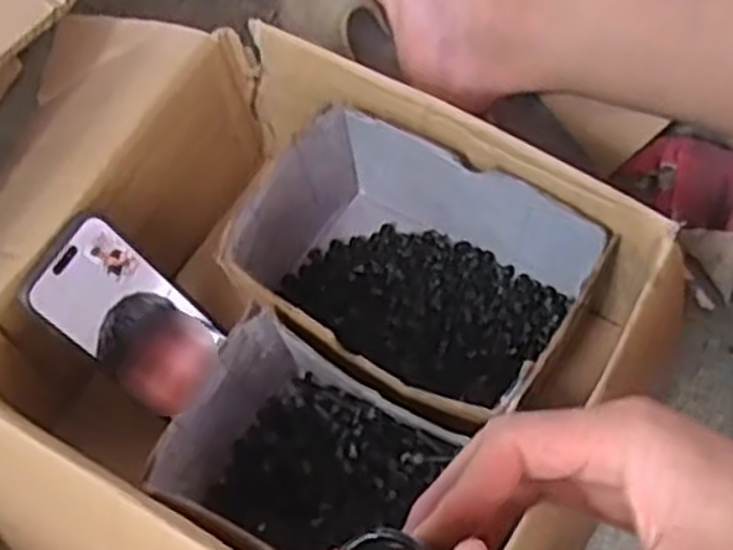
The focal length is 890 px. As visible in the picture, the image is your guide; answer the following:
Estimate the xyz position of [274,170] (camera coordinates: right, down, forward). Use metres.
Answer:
(-0.057, -0.065, 0.571)

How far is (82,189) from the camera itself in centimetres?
55.3

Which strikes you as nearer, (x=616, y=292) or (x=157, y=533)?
(x=157, y=533)

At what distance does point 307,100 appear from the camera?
0.640m

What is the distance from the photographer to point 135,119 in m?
0.578

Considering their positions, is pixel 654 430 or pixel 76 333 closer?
pixel 654 430

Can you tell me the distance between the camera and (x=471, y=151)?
0.568 meters

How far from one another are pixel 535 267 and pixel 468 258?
0.161 feet

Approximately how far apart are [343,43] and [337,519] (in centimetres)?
35.1

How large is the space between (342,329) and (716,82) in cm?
29.0

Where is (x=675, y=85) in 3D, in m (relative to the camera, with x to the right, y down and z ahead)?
(0.200, -0.122, 0.575)

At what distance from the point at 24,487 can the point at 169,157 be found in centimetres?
23.0

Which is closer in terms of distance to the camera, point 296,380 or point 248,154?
point 296,380

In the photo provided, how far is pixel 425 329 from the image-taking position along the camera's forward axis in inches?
24.21

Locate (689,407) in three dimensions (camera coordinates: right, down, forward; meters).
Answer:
(0.226, 0.092, 0.607)

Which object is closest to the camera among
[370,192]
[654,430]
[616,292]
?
[654,430]

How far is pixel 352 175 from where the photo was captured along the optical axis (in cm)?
65.3

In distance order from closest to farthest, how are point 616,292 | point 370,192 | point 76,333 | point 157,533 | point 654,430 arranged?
point 654,430
point 157,533
point 76,333
point 616,292
point 370,192

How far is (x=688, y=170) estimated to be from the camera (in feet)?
2.078

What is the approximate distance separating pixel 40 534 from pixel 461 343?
0.288 metres

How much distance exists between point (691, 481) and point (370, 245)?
0.405 metres

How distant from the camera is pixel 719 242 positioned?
0.619 metres

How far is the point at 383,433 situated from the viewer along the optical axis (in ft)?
1.887
